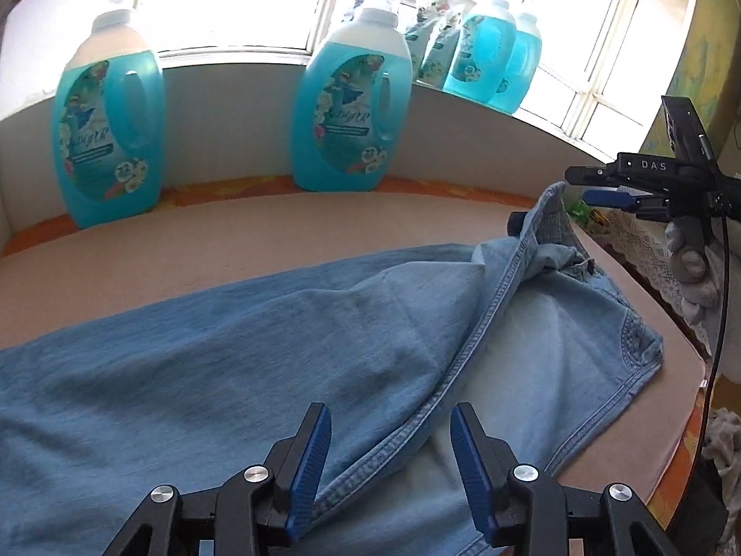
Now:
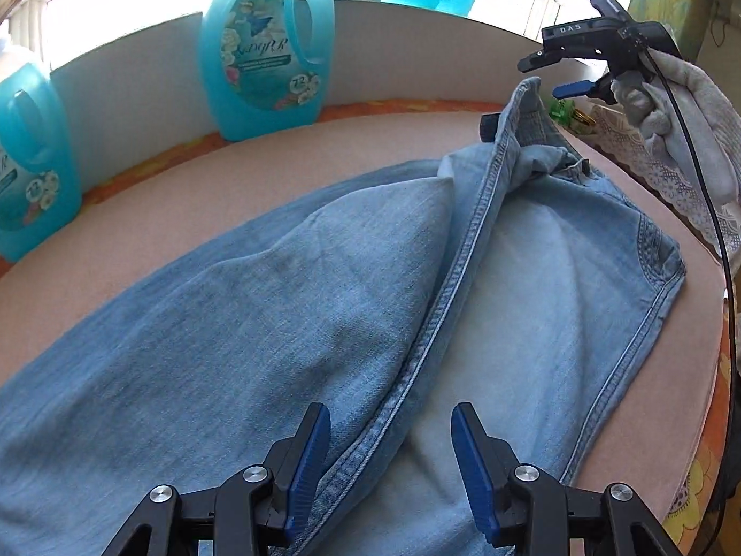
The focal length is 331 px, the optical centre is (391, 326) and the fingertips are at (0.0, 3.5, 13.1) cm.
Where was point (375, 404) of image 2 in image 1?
[417, 405]
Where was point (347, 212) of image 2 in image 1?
[408, 276]
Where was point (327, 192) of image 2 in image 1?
[386, 255]
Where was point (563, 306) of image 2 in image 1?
[551, 371]
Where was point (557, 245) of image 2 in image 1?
[554, 327]
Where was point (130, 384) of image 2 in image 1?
[226, 358]
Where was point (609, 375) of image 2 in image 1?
[580, 426]
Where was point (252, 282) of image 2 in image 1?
[338, 309]
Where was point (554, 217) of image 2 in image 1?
[555, 305]
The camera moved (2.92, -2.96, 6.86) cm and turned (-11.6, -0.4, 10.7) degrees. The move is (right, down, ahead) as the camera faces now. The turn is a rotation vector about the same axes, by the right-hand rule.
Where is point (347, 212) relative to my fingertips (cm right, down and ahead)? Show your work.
Same point in image 1: (408, 276)
Lens distortion: small
Corrected for the turn = (408, 276) rotated by (11.6, 0.4, -10.7) degrees = (395, 202)
Shift in x = 395 − 347 = 48 px
Pixels from centre = 395 − 391 = 4 px
Depth = (focal length × move right − pixels from centre × move ahead) / shift = (331 × 2.92 − 4 × 6.86) / 48 = (966.52 − 27.44) / 48 = 939.08 / 48 = 19.6 cm
Right of the camera ≈ -2.7 cm
Down from the camera ≈ -7.1 cm
Offset = (right, down, depth) − fingertips = (-2.7, -7.1, 19.6) − (0.0, 3.5, 13.1) = (-2.7, -10.6, 6.5) cm
Between the fingers? no
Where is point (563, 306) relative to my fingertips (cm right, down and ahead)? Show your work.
Same point in image 1: (551, 371)
Lens distortion: too large to triangulate
Depth by eye ≈ 20.9 cm
Right of the camera ≈ 12.1 cm
Down from the camera ≈ -1.4 cm
Offset = (right, down, depth) − fingertips = (12.1, -1.4, 20.9) − (0.0, 3.5, 13.1) = (12.1, -4.9, 7.8) cm
Between the fingers? no
